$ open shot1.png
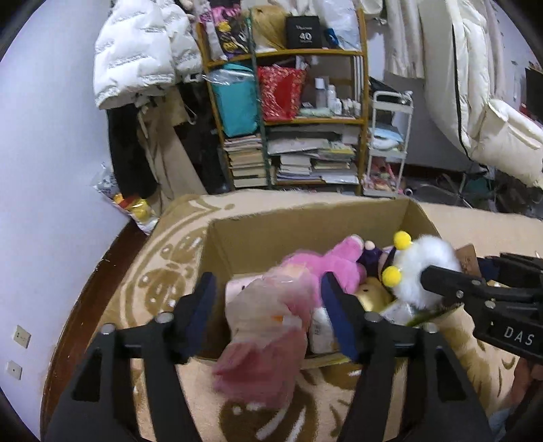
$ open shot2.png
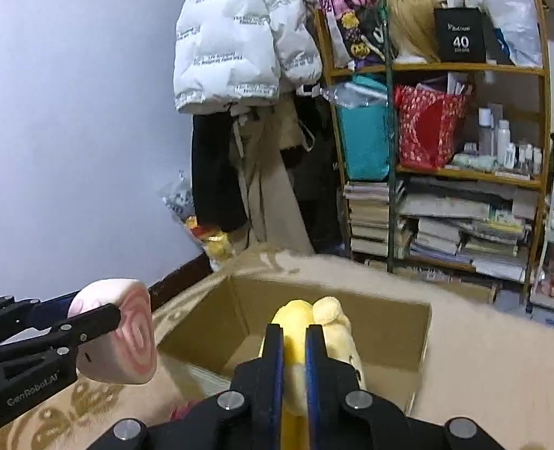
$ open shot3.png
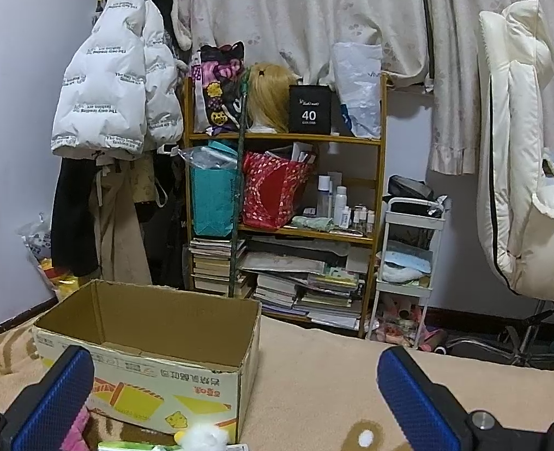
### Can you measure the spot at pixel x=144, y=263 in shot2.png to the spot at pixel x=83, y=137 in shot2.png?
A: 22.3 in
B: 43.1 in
A

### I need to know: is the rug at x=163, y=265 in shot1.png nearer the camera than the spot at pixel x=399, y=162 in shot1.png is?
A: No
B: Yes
B

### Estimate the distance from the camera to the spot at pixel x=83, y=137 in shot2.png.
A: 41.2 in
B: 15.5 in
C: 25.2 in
A

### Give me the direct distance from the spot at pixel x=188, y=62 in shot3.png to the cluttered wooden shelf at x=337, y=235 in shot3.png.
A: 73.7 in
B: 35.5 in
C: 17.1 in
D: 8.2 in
B

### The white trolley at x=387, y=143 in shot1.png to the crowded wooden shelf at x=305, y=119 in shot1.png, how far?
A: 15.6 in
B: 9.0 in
A

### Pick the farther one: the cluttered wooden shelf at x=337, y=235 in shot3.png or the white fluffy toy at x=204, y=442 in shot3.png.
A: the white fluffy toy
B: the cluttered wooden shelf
B

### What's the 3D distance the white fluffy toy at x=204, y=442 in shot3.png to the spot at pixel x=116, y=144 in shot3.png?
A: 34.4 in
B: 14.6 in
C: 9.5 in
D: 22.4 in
A

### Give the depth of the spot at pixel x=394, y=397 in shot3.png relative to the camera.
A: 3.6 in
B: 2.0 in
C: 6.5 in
A

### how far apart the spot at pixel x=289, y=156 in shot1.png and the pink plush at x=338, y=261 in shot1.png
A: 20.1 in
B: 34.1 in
B

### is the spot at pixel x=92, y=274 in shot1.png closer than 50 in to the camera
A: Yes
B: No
A

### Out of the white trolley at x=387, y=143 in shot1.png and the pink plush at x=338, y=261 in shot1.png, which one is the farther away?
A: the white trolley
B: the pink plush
A

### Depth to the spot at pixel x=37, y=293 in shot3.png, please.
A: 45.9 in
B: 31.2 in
A

